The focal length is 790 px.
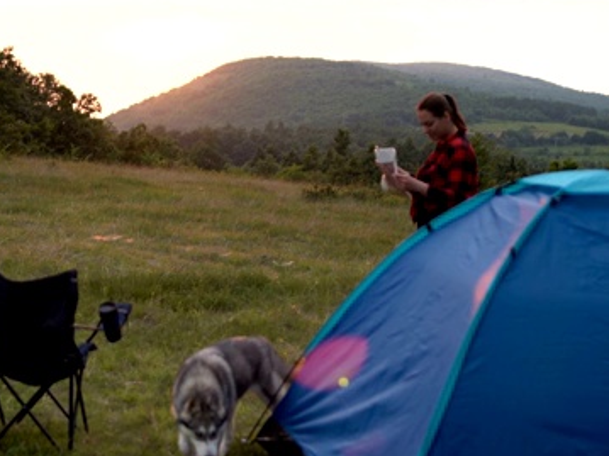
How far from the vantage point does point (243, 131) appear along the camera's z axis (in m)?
79.1

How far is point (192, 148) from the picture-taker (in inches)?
2336

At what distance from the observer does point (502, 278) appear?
4.06 meters

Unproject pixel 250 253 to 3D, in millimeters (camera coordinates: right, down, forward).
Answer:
(-810, 376, 11686)

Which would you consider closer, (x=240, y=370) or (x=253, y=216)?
(x=240, y=370)

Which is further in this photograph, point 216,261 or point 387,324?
point 216,261

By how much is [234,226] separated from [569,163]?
21.8 metres

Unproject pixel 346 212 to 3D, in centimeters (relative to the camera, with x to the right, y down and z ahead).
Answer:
(94, -34, 1770)

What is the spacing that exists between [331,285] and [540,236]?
222 inches

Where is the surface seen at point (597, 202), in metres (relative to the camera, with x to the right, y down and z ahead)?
(1.55, -0.14, 4.30)

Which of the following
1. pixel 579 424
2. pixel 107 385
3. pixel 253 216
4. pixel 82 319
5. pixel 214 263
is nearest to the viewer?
pixel 579 424

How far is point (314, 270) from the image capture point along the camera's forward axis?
10676mm

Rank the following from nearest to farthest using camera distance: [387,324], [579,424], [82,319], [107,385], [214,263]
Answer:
[579,424] < [387,324] < [107,385] < [82,319] < [214,263]

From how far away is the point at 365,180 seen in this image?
30.7 meters

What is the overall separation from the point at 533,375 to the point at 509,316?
303 mm

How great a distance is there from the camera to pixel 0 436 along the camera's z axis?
475 centimetres

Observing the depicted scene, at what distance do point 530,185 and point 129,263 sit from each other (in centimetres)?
657

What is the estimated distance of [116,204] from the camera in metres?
15.4

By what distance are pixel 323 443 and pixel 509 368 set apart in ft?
3.89

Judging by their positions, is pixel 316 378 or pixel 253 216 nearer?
pixel 316 378

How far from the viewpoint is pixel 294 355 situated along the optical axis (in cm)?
719

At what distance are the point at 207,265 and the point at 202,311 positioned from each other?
6.67ft

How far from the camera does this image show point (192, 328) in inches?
304
